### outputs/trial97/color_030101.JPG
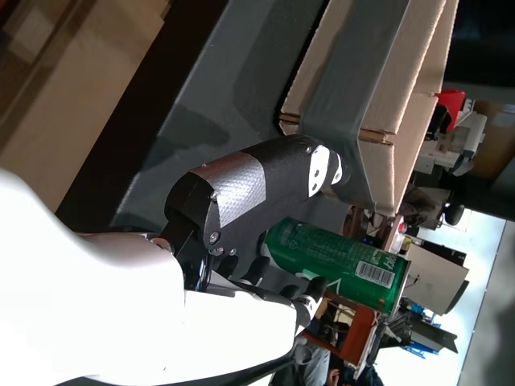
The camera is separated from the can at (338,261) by 0.27 m.
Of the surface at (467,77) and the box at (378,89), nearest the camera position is the box at (378,89).
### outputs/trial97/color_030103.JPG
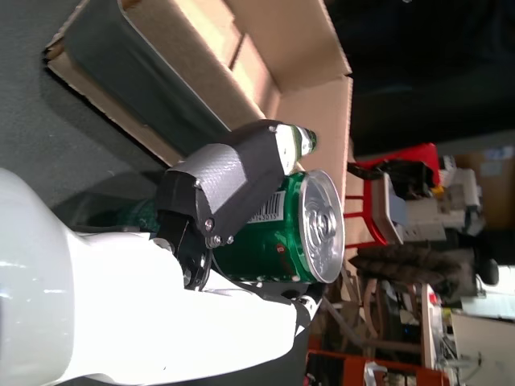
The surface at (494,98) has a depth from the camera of 2.55 m.
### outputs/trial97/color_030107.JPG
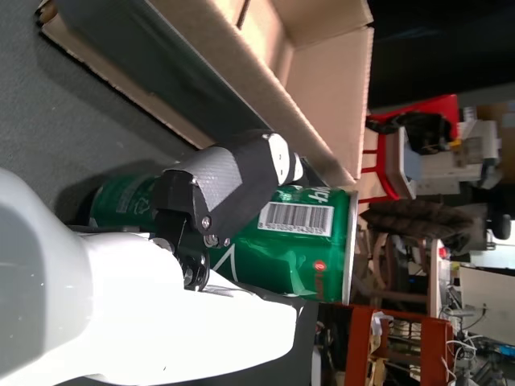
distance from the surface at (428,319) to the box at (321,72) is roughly 1.25 m
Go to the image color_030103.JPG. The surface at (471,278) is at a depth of 2.17 m.
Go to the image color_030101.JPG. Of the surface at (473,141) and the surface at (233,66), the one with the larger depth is the surface at (473,141).
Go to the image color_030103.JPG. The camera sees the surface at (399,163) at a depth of 1.78 m.
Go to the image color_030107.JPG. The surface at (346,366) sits 1.30 m from the camera.
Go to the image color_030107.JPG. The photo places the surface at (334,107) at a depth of 0.30 m.
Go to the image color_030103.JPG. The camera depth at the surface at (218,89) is 0.16 m.
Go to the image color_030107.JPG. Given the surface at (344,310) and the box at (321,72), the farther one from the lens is the surface at (344,310).
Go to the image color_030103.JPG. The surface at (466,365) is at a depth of 1.54 m.
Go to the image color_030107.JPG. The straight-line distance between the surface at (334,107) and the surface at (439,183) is 3.87 m.
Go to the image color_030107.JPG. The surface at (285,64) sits 0.35 m from the camera.
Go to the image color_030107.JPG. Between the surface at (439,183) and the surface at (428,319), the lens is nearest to the surface at (428,319).
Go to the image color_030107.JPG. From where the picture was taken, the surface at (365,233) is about 2.47 m away.
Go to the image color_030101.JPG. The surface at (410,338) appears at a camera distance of 1.85 m.
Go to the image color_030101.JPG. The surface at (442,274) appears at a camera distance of 1.80 m.
